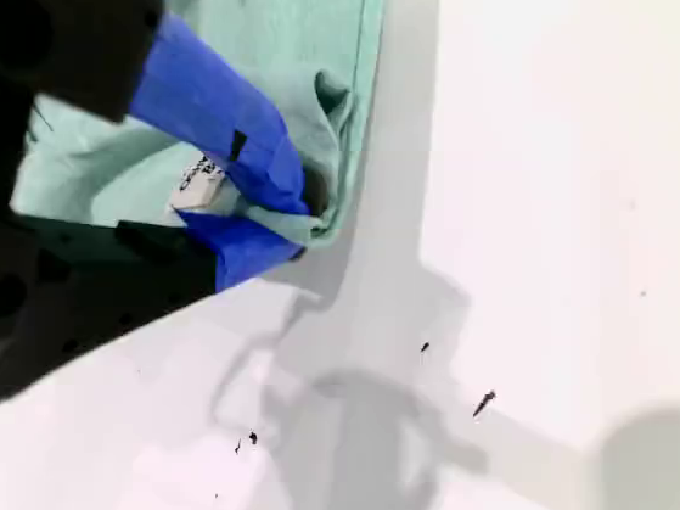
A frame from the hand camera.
[INFO] more distant: the spot at pixel column 538, row 469 or the spot at pixel column 349, row 275: the spot at pixel column 349, row 275
[INFO] extra depth of the spot at pixel column 167, row 408 over the spot at pixel column 554, row 74: 8.0 cm
[INFO] depth to the spot at pixel column 459, row 105: 12.5 cm
[INFO] front-most of the spot at pixel column 191, row 387, the spot at pixel column 565, row 72: the spot at pixel column 565, row 72
[INFO] distance between the spot at pixel column 191, row 387 and the spot at pixel column 349, row 275: 8.0 cm
